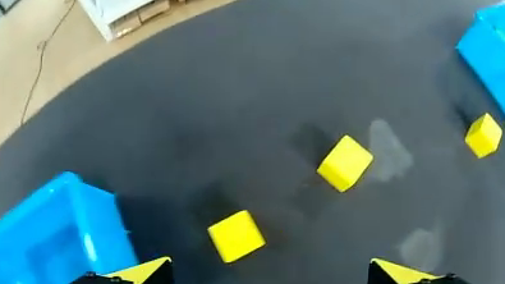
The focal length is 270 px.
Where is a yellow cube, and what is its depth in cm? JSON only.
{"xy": [349, 159], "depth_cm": 20.7}
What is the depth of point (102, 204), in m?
0.191
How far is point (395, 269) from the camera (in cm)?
9.2
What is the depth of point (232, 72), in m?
0.264
